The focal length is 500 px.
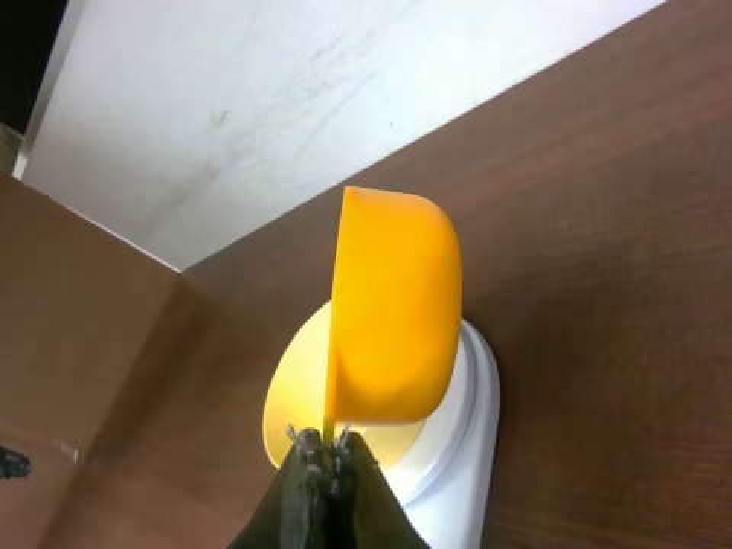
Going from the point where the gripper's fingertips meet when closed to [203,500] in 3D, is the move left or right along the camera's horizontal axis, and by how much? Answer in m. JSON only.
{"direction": "left", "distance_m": 0.159}

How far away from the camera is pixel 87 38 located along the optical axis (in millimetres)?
581

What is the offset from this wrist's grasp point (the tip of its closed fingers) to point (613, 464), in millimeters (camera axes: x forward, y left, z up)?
(147, -123, -56)

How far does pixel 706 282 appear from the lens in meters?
0.257

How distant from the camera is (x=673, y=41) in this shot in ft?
1.208

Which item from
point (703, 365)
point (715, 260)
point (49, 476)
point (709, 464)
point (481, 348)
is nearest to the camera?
point (709, 464)

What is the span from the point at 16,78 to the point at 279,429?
0.864m

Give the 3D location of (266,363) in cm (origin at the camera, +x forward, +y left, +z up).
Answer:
(55.7, 11.4, -10.1)

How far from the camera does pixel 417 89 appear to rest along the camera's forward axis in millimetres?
525

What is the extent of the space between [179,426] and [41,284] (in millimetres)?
482

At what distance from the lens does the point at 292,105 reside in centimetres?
58.9

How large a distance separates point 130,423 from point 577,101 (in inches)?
30.62

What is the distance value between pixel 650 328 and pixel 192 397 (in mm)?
565

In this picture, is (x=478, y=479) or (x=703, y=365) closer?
(x=703, y=365)

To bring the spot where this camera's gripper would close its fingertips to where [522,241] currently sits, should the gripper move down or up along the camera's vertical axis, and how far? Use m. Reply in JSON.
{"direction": "up", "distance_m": 0.059}

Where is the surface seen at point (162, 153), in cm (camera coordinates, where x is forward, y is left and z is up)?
(73.4, 31.0, 18.4)

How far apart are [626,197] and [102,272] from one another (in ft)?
3.135

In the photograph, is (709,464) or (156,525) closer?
(709,464)

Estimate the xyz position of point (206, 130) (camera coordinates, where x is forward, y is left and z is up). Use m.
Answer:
(0.666, 0.219, 0.198)

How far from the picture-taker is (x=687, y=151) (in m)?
0.308

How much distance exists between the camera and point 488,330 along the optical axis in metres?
0.345

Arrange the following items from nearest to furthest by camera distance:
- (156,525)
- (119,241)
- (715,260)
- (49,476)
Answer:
(715,260), (156,525), (49,476), (119,241)

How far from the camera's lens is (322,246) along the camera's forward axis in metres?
0.617

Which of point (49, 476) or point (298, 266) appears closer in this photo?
point (298, 266)

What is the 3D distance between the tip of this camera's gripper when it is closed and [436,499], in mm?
201

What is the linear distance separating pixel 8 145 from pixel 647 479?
1.148 meters

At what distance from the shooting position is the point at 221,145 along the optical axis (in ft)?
2.244
